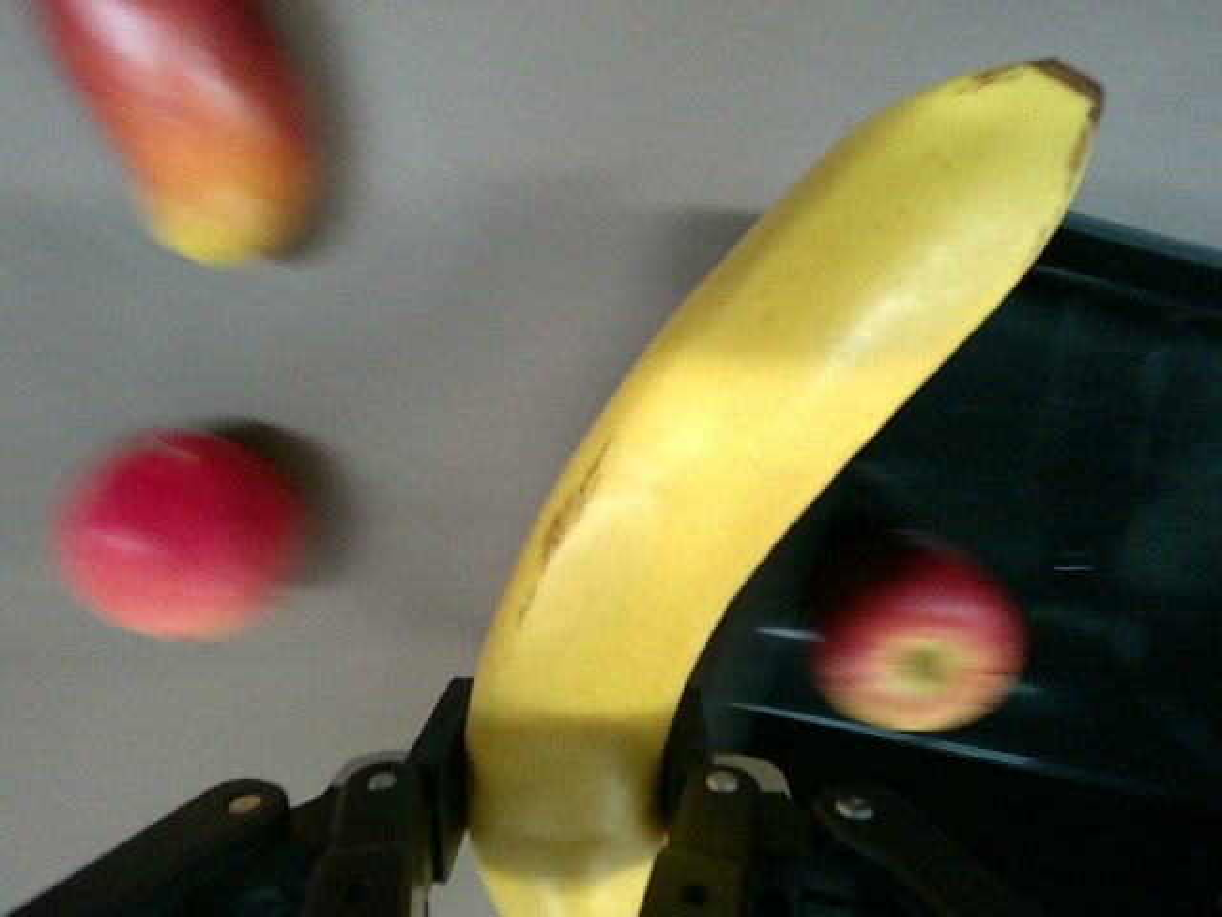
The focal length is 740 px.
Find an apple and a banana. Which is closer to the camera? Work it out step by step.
Apple: pixel (180, 530), depth: about 26.2 cm
Banana: pixel (913, 228), depth: about 9.5 cm
Depths: 9.5 < 26.2
Closer: banana
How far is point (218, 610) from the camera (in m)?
0.282
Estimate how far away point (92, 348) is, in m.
0.303
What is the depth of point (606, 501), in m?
0.107
